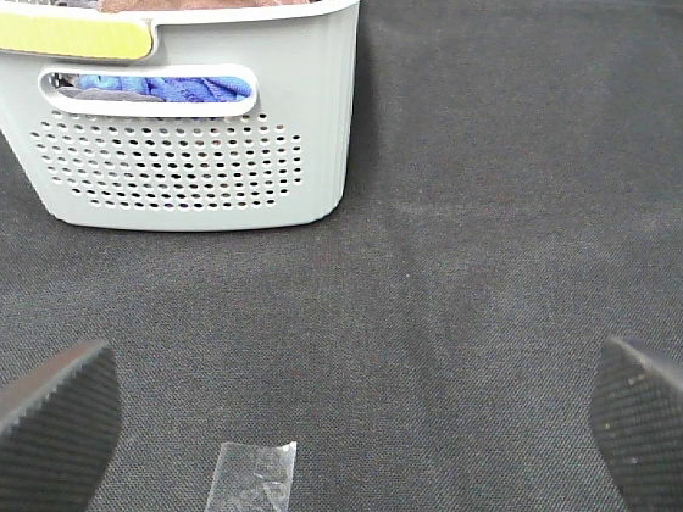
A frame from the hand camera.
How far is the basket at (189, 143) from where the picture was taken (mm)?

Roughly 386 millimetres.

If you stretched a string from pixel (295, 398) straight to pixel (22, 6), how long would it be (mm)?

Roughly 266 millimetres.

